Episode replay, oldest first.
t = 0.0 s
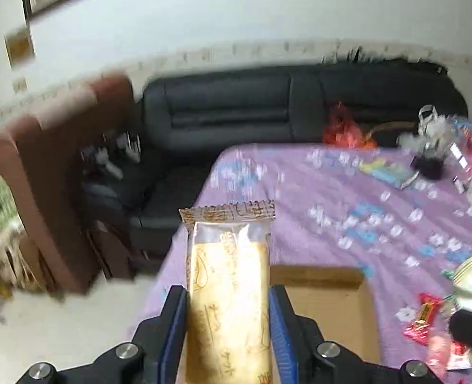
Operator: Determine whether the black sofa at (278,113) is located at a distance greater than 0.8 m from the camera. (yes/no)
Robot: Yes
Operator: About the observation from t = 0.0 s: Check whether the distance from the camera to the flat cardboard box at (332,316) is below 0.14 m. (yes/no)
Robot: No
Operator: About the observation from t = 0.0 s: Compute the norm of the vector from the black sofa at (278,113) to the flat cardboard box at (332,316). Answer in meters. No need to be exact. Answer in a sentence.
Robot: The distance is about 1.3 m.
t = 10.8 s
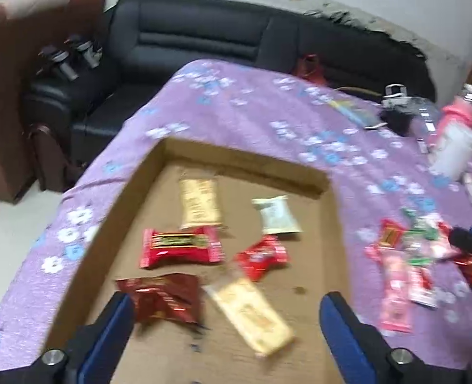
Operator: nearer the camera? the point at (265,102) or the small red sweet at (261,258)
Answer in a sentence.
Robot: It's the small red sweet at (261,258).
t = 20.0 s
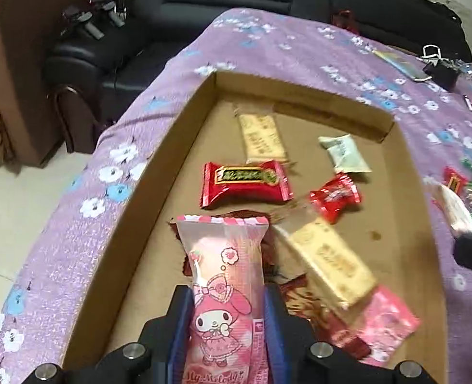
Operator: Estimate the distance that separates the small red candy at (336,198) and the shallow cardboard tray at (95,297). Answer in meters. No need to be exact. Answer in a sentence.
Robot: I'd say 0.2 m.
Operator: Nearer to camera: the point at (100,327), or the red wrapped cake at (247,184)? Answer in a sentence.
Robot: The point at (100,327) is nearer the lens.
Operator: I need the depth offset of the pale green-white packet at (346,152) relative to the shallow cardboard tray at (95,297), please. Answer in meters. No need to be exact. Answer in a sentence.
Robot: That's about 0.1 m.
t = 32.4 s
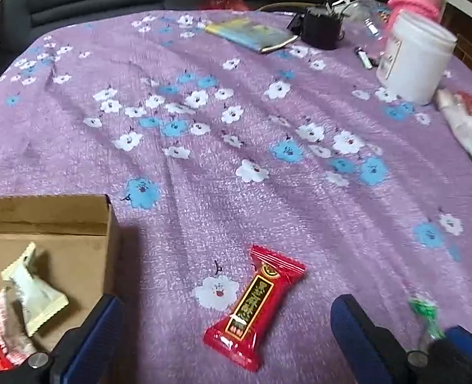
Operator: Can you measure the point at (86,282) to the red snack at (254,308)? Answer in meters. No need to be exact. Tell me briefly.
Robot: About 0.1 m, straight-line.
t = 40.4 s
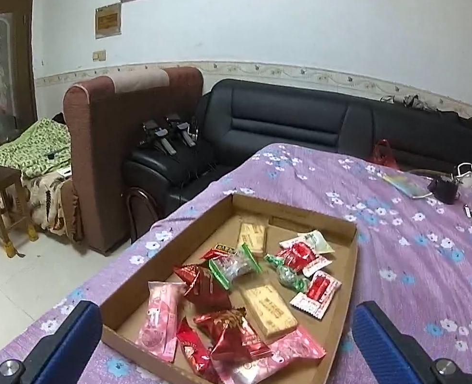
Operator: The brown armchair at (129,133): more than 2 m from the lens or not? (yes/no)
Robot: No
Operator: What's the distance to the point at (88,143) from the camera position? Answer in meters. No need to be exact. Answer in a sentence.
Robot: That's 1.2 m.
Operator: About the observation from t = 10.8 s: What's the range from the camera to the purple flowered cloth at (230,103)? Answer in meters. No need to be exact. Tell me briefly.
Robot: Maybe 0.5 m.
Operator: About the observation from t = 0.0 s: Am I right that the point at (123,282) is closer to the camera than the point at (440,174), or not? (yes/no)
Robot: No
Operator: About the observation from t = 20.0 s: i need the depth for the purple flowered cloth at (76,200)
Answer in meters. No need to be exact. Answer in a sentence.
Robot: Its depth is about 0.2 m.
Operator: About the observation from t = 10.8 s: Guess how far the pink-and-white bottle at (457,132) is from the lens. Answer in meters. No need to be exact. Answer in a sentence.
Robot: It's roughly 0.4 m from the lens.
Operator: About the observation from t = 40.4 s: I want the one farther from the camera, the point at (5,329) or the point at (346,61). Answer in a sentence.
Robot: The more distant is the point at (346,61).
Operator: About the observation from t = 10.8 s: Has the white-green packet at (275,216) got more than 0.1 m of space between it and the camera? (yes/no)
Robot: Yes
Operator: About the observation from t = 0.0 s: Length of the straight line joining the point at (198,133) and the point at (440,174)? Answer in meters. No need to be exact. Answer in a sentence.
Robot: It comes to 1.2 m.
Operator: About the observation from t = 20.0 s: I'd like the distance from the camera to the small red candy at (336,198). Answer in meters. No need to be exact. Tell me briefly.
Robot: About 0.2 m.
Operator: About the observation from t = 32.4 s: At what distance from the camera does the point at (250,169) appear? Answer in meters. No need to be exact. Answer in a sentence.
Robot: It's 0.2 m away.
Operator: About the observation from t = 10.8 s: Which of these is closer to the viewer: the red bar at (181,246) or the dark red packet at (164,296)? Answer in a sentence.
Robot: The dark red packet is the nearer one.
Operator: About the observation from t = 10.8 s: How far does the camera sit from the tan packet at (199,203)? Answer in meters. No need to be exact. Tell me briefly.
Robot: Looks like 0.3 m.
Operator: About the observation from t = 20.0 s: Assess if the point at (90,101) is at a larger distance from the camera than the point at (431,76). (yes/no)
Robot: Yes
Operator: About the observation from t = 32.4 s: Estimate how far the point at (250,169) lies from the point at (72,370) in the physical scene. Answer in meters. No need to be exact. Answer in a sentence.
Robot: It comes to 0.2 m.
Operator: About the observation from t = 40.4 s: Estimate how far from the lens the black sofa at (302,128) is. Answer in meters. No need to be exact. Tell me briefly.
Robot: Roughly 1.6 m.
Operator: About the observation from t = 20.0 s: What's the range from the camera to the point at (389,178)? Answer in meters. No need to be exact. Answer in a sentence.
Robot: The depth is 0.3 m.
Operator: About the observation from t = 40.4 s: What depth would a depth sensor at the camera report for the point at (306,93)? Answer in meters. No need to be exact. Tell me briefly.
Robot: Somewhere near 1.6 m.
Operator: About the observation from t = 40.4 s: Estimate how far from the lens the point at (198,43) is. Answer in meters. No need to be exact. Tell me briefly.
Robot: 1.9 m from the camera.
